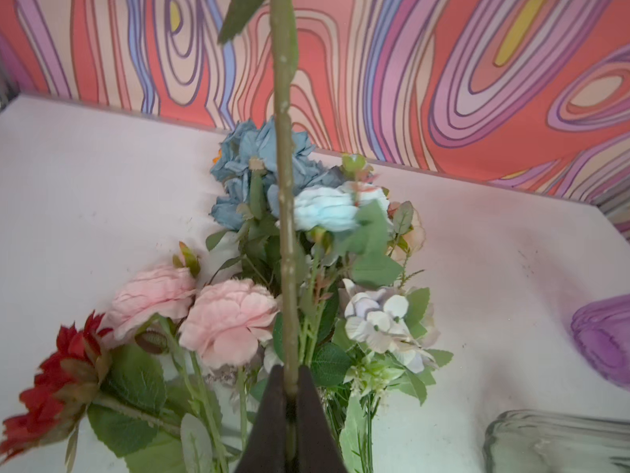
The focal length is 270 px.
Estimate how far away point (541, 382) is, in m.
0.32
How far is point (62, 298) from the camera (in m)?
0.26
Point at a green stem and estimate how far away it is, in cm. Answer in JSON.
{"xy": [242, 371], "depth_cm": 21.3}
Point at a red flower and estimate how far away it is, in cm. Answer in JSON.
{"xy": [63, 391], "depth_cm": 16.8}
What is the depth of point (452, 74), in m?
0.42
